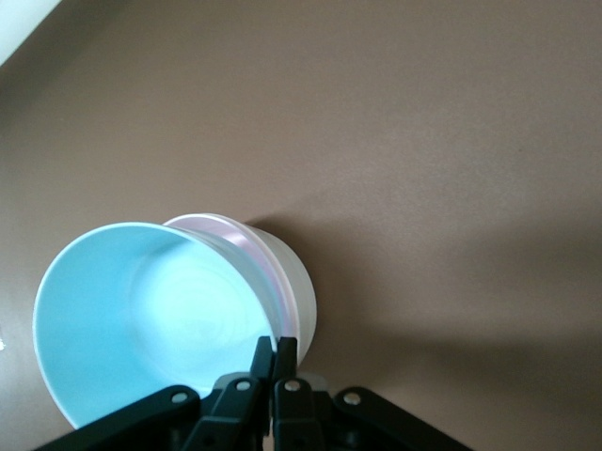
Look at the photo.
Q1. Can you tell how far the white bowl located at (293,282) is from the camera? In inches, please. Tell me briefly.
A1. 7.5 inches from the camera.

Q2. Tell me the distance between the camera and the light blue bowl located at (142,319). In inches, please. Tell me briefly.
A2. Approximately 8.0 inches.

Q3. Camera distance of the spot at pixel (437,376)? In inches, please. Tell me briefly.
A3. About 7.7 inches.

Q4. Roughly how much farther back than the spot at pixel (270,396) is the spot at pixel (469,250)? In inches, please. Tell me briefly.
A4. Roughly 2.4 inches farther from the camera.

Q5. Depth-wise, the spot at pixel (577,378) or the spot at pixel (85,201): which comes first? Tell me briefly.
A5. The spot at pixel (577,378) is nearer the lens.

